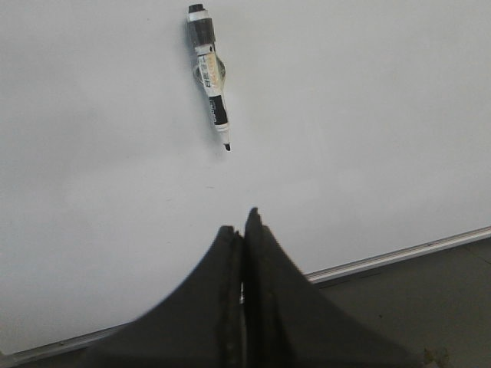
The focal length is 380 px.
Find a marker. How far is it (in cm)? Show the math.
Pixel: (200, 24)
Endpoints: (200, 80), (221, 75)
Apparent span = √((221 − 200)² + (80 − 75)²) = 22 px
Physical span ≈ 2.0 cm
Depth = focal length × physical span / apparent span = 380 × 2.0 / 22 = 34.5 cm
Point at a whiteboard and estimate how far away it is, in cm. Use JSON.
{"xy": [358, 100], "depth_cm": 41.4}
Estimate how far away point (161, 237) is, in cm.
43.8
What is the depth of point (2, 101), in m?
0.351
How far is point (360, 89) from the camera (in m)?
0.410
